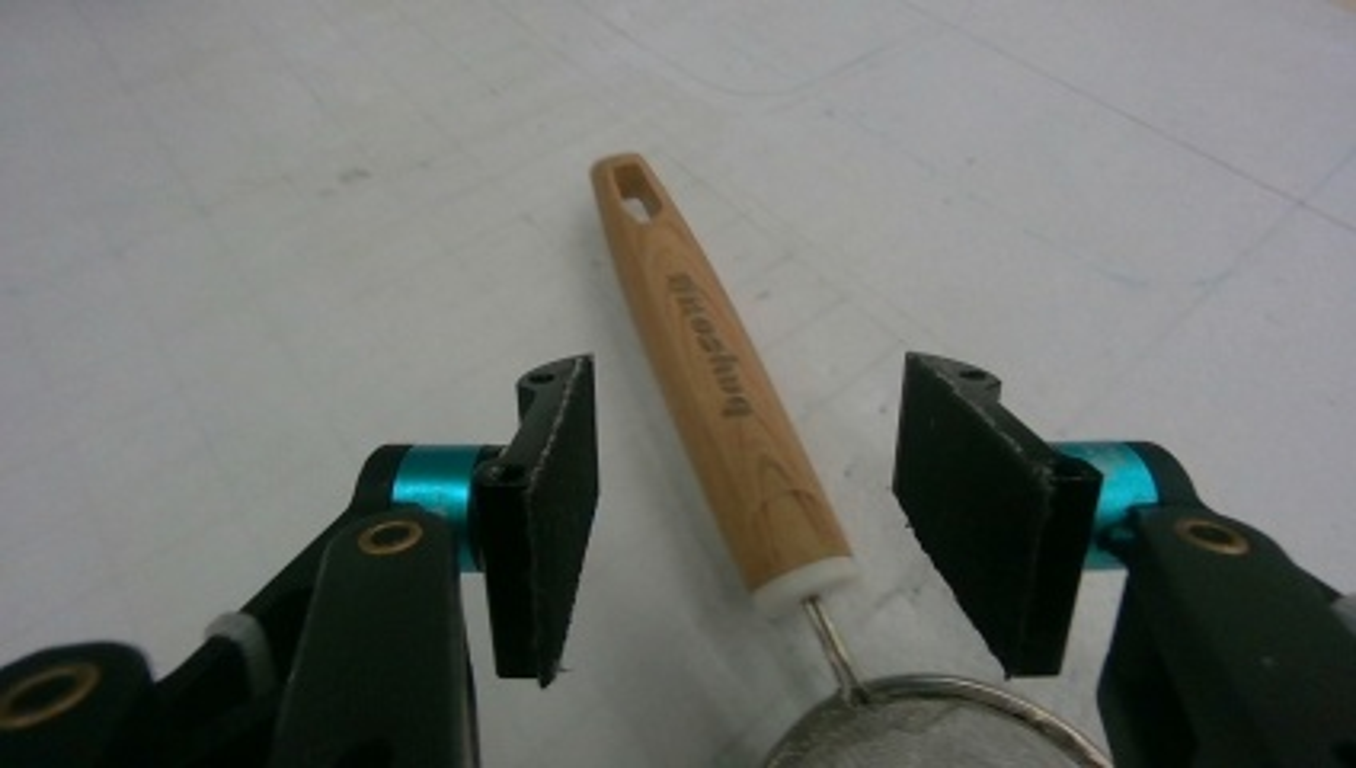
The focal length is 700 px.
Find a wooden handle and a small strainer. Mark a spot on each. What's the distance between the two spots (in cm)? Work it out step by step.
Wooden handle: at (714, 376), depth: about 14.1 cm
Small strainer: at (935, 728), depth: about 9.2 cm
Offset across the image: about 5.5 cm
Depth offset = 14.1 - 9.2 = 4.9 cm
Distance = sqrt(offset across the image^2 + depth offset^2) = sqrt(5.5^2 + 4.9^2) = 7.4 cm
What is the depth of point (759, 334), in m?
0.172
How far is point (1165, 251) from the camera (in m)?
0.191
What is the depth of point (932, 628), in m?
0.131
